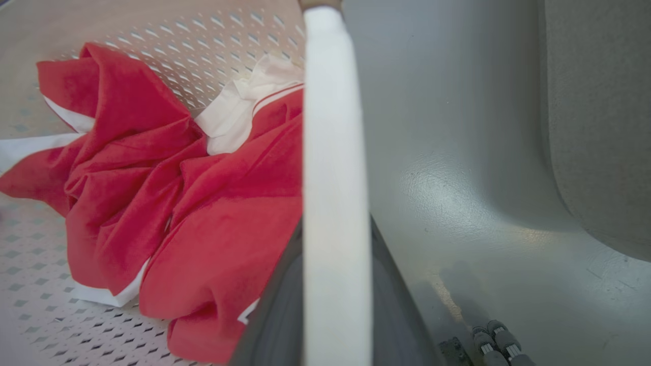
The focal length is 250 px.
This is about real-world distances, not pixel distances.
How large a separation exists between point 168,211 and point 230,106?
0.290 feet

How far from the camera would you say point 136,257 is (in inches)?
6.63

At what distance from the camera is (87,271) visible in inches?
6.77

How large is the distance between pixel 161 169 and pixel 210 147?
0.04 meters

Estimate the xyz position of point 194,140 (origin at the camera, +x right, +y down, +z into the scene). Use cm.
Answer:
(-10.3, -3.3, 19.6)

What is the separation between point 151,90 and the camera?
0.567 feet

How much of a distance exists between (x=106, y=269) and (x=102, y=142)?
84 mm

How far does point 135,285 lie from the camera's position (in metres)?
0.17

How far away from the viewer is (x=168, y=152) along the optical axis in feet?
0.60

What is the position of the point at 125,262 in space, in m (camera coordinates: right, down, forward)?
(-0.137, 0.056, 0.167)

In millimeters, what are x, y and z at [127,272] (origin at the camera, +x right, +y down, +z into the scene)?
(-137, 63, 168)

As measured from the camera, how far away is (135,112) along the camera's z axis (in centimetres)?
16.9

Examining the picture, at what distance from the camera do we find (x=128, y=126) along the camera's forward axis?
0.17 m

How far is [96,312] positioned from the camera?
6.92 inches

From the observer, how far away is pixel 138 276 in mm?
168

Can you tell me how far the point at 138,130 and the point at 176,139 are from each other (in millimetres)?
25
